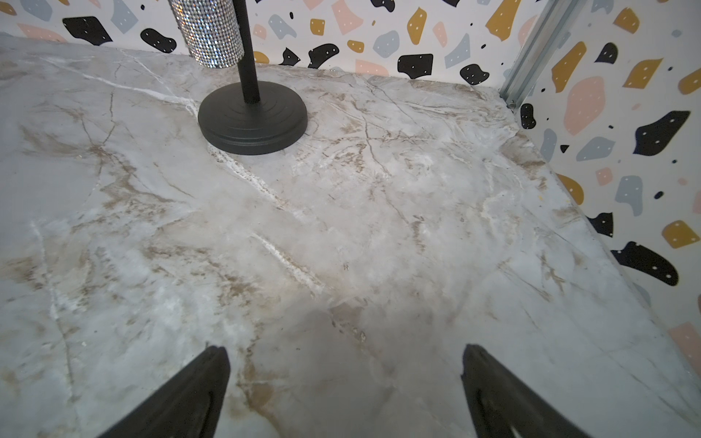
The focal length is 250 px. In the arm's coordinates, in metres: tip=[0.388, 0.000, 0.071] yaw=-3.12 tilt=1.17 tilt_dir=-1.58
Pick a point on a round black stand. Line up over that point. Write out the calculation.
Round black stand: pixel (252, 121)
Where the gripper would land: (339, 384)
Error right in the picture ≈ -0.093 m
Error up in the picture ≈ 0.200 m
Picture right, in the arm's axes = (cos(yaw), sin(yaw)) = (cos(-3.12), sin(-3.12)) = (-1.000, -0.022)
Picture up, in the arm's axes = (-sin(yaw), cos(yaw)) = (0.022, -1.000)
Move = error right * picture right + error up * picture up = -0.093 * (-1.000, -0.022) + 0.200 * (0.022, -1.000) = (0.097, -0.198) m
New position = tip + move = (0.388, 0.000) + (0.097, -0.198) = (0.485, -0.198) m
Length of the move = sqrt(0.097^2 + (-0.198)^2) = 0.220 m
Lined up before moving (within 0.02 m)? 0.220 >= 0.02, so no
